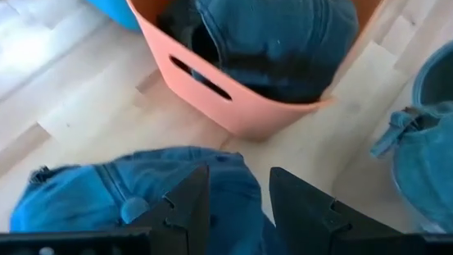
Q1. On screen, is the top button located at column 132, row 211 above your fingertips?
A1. No.

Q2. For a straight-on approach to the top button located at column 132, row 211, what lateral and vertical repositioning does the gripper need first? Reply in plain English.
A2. Adjust 6.6 cm left and 5.0 cm down.

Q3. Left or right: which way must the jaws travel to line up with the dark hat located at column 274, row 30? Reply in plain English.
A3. It's right for the dark hat located at column 274, row 30.

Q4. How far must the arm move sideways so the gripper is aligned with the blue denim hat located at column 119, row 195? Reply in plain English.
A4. Probably 7.7 cm left.

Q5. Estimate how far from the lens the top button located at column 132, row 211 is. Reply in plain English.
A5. The camera is 16.8 cm from the top button located at column 132, row 211.

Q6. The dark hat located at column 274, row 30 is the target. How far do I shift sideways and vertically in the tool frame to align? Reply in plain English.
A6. The sideways and vertical offset from the gripper's axis to the dark hat located at column 274, row 30 is 2.7 cm right and 5.8 cm up.

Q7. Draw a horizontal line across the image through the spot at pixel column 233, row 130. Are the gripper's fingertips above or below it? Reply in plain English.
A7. In the image, the gripper's fingertips are below the spot at pixel column 233, row 130.

